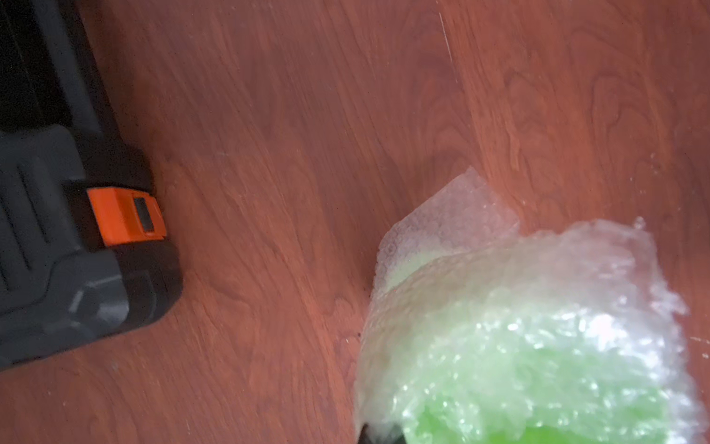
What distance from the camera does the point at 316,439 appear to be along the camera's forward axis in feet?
0.92

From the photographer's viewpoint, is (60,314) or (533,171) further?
(533,171)

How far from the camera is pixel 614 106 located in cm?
25.0

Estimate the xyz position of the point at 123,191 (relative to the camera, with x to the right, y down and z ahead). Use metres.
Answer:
(-0.156, -0.018, 0.234)

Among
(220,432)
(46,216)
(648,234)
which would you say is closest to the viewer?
(46,216)

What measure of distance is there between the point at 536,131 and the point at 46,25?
0.34 meters

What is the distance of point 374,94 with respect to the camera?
270 millimetres

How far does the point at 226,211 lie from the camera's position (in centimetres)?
28.4

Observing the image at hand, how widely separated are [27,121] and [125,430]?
0.25 meters

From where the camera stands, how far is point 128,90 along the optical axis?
288mm

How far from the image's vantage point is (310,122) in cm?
27.5

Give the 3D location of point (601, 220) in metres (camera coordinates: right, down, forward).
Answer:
(0.211, -0.001, 0.251)

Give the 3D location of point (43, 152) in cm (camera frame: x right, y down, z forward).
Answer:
(-18.5, -3.8, 21.2)

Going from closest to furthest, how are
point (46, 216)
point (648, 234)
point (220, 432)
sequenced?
point (46, 216), point (648, 234), point (220, 432)

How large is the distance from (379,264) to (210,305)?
0.15 metres

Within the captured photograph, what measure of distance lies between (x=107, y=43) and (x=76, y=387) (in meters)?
0.28

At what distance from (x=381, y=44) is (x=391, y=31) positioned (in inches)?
0.47

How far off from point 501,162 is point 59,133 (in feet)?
1.00

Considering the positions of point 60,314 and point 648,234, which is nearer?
point 60,314

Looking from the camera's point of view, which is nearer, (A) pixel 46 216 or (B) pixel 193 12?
(A) pixel 46 216

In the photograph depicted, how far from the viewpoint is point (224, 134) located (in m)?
0.28

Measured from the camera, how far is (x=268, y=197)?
0.918 ft

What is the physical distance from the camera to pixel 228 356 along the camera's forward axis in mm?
287
